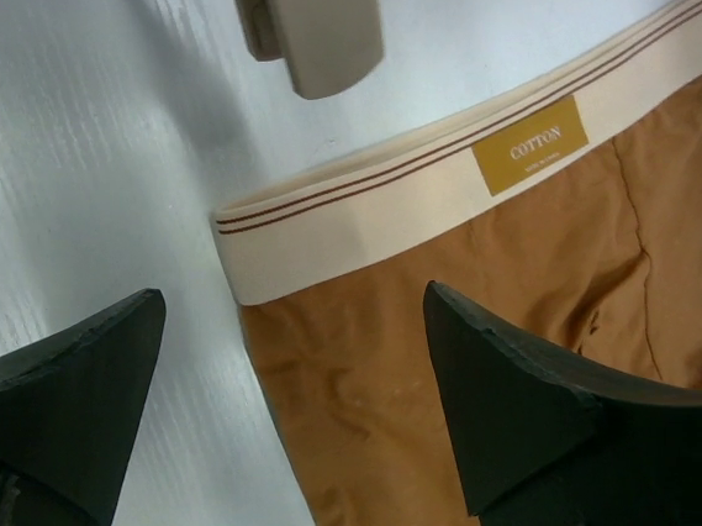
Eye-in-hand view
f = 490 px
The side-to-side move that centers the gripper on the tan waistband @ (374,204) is 3.0 centimetres right.
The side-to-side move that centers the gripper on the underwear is 11.5 centimetres right.
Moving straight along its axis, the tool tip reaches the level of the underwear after 7.2 centimetres.
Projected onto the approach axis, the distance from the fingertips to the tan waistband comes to 4.9 centimetres.
